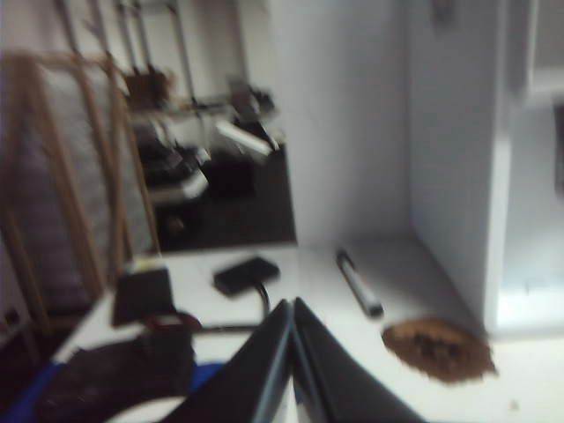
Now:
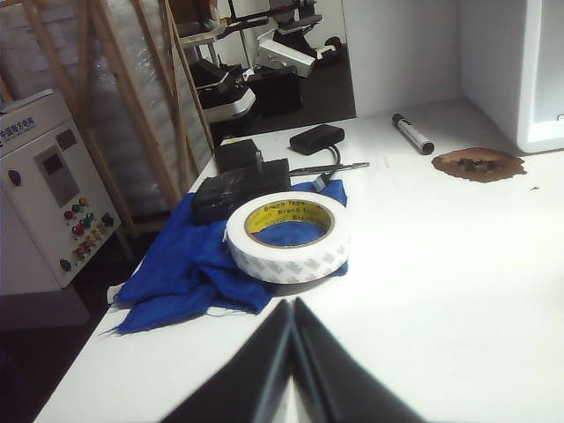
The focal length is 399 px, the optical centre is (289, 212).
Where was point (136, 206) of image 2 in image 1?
[53, 296]
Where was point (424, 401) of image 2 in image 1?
out of view
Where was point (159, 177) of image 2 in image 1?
[84, 267]
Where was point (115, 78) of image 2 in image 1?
[46, 157]
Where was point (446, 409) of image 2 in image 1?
out of view
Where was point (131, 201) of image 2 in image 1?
[49, 289]
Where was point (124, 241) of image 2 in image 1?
[31, 342]
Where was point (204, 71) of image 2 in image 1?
[156, 154]
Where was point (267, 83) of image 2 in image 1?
[222, 169]
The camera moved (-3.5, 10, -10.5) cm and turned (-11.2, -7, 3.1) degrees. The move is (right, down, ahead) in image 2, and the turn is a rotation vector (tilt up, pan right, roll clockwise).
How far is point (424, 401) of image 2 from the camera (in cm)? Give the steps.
In image 1: out of view, so can't triangulate
Depth ≈ 25.3 cm
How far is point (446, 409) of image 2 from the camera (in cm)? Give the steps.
In image 1: out of view, so can't triangulate
Depth ≈ 24.6 cm
